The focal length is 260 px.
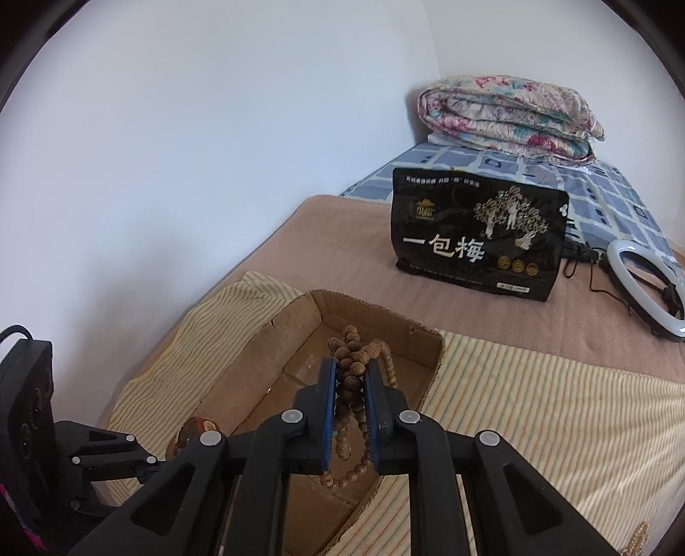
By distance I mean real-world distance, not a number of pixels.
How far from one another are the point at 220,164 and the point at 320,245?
24.9cm

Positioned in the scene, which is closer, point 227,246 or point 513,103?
point 227,246

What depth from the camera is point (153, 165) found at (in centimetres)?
30.6

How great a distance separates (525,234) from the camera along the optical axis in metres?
0.261

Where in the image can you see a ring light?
[646,286]

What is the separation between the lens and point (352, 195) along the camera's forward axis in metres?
0.650

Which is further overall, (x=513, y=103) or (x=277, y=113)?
(x=513, y=103)

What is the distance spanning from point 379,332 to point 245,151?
430mm

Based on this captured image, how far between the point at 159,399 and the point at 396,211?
0.443 m

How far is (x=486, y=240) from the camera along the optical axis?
11.57 inches

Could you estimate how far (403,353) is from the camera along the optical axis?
27.1 centimetres

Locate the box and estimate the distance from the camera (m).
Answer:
(296, 319), 0.298 m

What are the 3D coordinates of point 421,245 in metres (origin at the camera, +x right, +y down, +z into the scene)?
(0.104, -0.070, 0.342)

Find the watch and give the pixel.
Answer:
(197,430)

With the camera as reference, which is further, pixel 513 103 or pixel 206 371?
pixel 513 103

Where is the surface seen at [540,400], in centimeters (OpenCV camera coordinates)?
(20.2, 10.7, 20.0)

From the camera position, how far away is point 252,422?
0.256 metres

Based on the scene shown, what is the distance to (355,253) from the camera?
0.438m

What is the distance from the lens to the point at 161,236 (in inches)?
14.33

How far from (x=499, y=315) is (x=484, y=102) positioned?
0.864 meters
